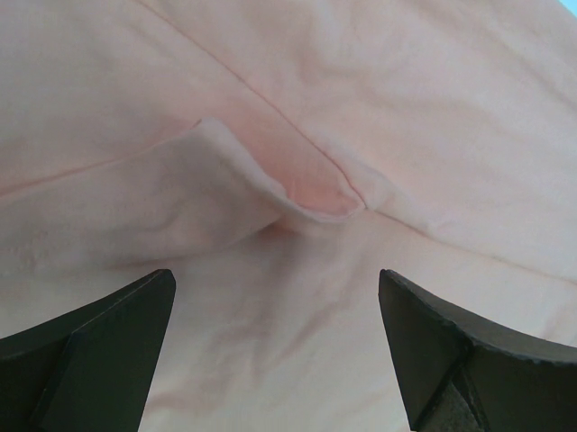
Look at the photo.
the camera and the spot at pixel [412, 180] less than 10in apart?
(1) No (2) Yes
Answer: (2) Yes
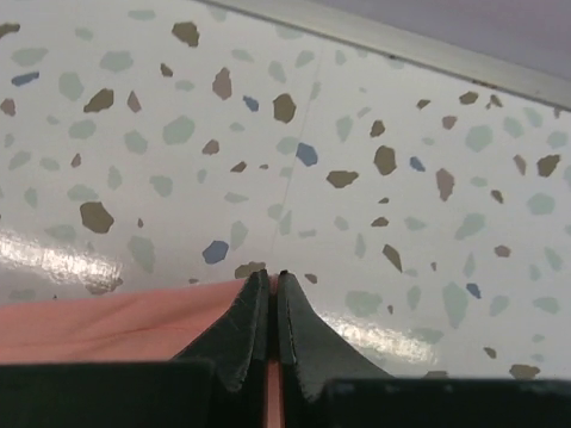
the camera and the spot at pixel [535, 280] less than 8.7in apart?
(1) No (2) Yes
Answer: (1) No
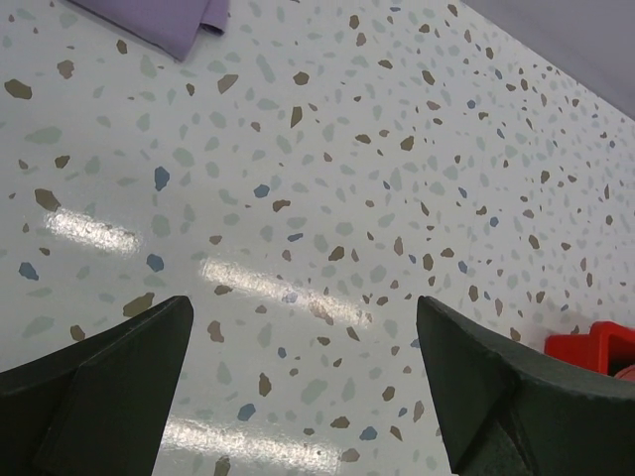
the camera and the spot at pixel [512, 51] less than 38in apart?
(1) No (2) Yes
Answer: (2) Yes
